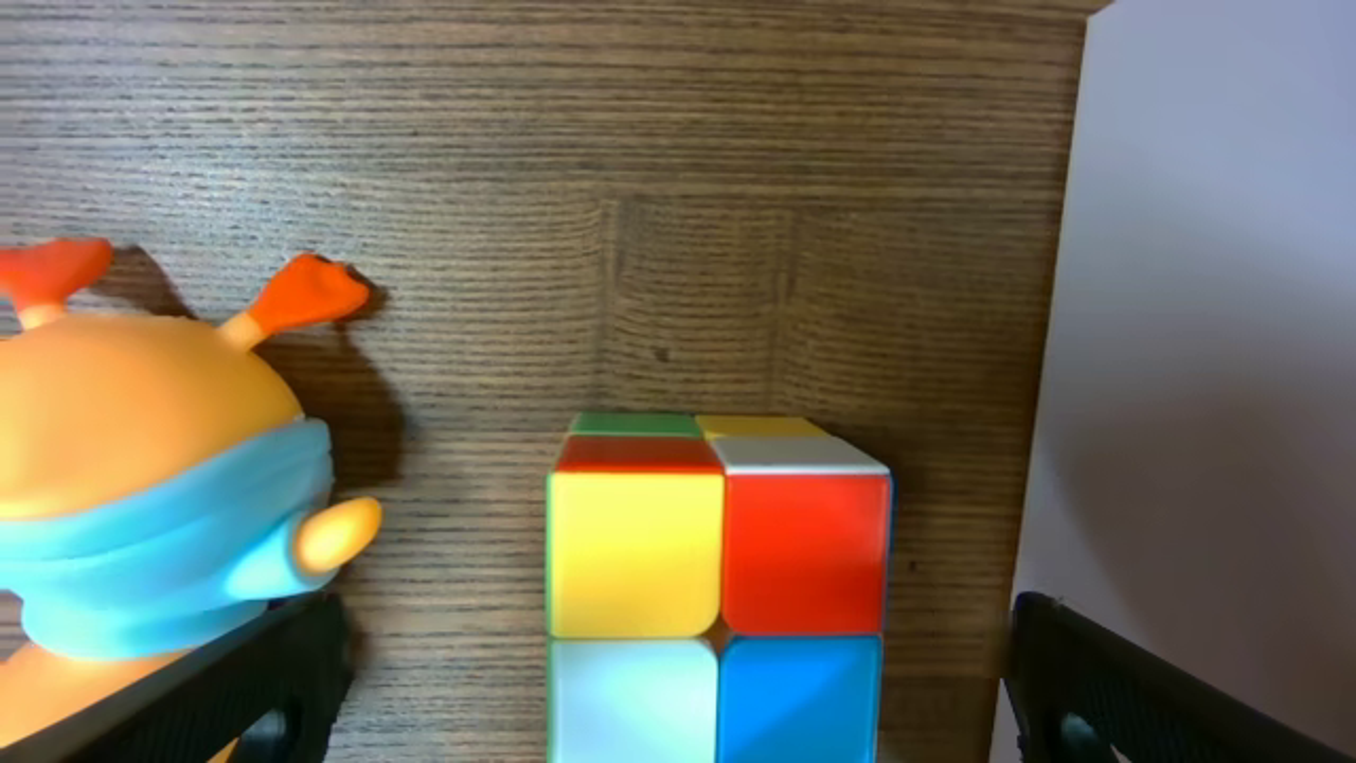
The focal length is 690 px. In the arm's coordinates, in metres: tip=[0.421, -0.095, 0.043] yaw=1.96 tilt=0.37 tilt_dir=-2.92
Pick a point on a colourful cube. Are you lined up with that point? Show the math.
Colourful cube: pixel (708, 583)
Spot straight below the gripper: (671, 613)
Gap right in the image ≈ 0.005 m
Gap up in the image ≈ 0.004 m
Image right, in the arm's axes = (cos(yaw), sin(yaw)) = (cos(1.96), sin(1.96)) = (-0.379, 0.925)
Image up, in the arm's axes = (-sin(yaw), cos(yaw)) = (-0.925, -0.379)
Move = gap right × image right + gap up × image up = 0.005 × (-0.379, 0.925) + 0.004 × (-0.925, -0.379) = (-0.006, 0.003) m
Goal = tip + move = (0.421, -0.095) + (-0.006, 0.003) = (0.415, -0.092) m
Distance to move = √((-0.006)² + 0.003²) = 0.007 m
Lined up (within 0.02 m)? 0.007 < 0.02, so yes
